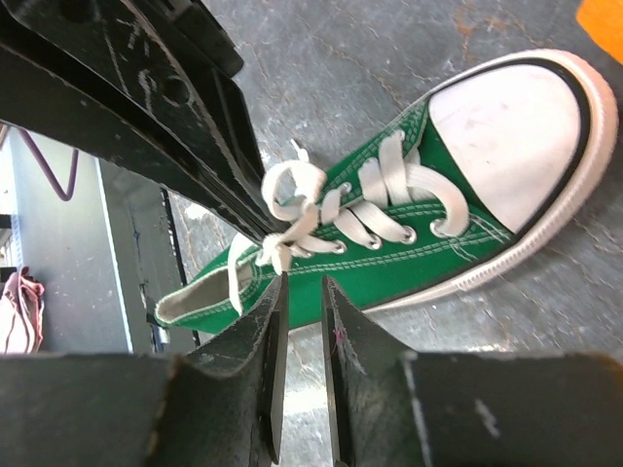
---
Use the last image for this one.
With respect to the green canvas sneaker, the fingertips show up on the left side of the frame.
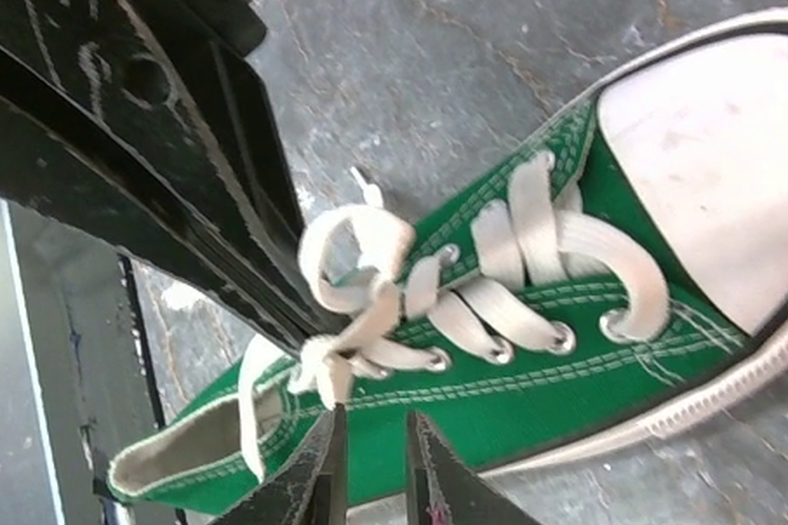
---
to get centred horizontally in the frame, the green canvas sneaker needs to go left.
